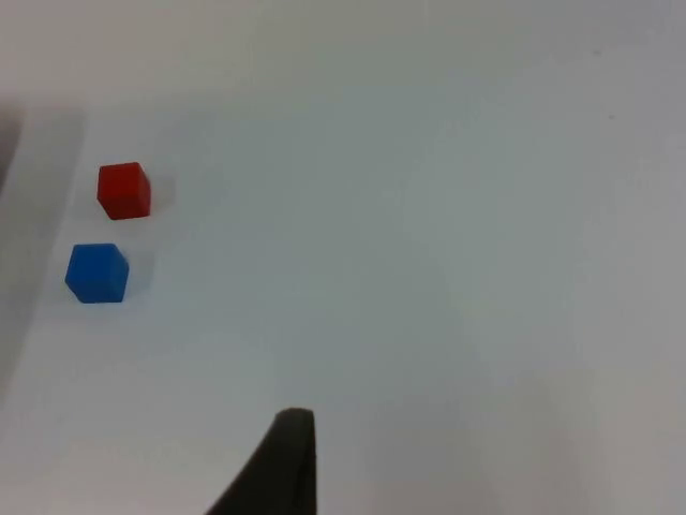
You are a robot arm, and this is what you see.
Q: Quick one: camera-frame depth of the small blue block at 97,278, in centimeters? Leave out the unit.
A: 43.2
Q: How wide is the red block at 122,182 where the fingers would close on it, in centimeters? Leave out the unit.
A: 3.7
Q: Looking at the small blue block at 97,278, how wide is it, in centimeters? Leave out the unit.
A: 4.1
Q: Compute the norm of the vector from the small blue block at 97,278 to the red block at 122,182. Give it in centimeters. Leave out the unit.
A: 8.0
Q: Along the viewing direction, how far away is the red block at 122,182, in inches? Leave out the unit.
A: 18.6
